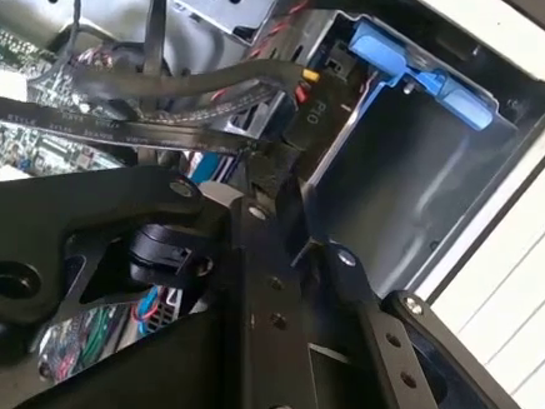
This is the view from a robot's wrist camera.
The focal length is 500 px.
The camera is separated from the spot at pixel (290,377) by seventy-three millimetres.
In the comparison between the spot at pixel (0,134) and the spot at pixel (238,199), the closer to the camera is the spot at pixel (238,199).
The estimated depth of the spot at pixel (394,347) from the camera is ninety-two millimetres.
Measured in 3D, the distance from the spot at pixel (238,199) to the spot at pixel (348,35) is sixty-two millimetres.
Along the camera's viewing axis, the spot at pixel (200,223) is one hundred thirteen millimetres out.
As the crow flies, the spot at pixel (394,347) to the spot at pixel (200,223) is fifty millimetres.
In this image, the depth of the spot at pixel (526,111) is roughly one hundred fifty-one millimetres.
